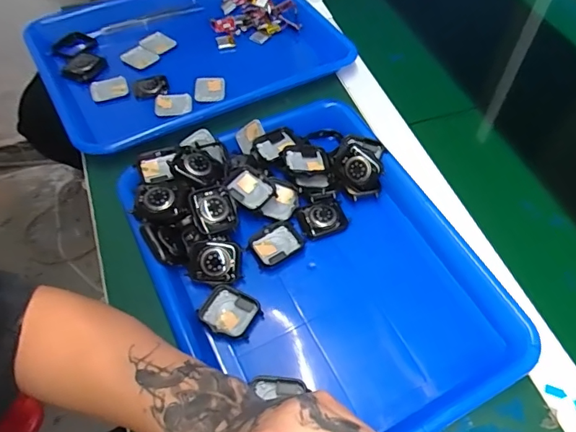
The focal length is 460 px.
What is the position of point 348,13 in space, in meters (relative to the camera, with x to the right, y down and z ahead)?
(0.102, -0.333, 0.760)

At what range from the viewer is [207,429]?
254 millimetres

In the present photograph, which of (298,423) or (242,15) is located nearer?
(298,423)

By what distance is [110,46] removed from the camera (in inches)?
24.24

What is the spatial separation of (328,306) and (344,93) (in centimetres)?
28.5

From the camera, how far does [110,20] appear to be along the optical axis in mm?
597

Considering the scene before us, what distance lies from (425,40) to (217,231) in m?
0.648

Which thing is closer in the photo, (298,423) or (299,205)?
(298,423)

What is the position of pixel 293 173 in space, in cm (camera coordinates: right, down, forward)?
(0.6, -4.0, 43.7)

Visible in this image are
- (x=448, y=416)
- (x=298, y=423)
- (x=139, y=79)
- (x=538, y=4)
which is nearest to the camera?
(x=298, y=423)

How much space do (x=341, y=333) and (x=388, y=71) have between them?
0.670 meters

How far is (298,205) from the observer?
0.439m

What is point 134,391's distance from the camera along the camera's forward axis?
0.285m

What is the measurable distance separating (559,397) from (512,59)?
72.4 cm

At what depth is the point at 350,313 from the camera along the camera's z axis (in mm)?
391

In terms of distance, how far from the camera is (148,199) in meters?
0.412

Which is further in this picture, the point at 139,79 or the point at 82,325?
the point at 139,79

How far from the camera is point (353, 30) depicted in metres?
0.800

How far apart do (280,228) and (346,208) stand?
6.8 centimetres

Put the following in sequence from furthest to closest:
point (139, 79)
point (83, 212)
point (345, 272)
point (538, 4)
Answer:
1. point (83, 212)
2. point (538, 4)
3. point (139, 79)
4. point (345, 272)

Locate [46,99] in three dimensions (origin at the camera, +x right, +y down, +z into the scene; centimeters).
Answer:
(-43.5, -21.1, 89.5)

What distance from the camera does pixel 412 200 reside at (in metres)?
0.418

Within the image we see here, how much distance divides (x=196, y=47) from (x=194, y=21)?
1.90 inches
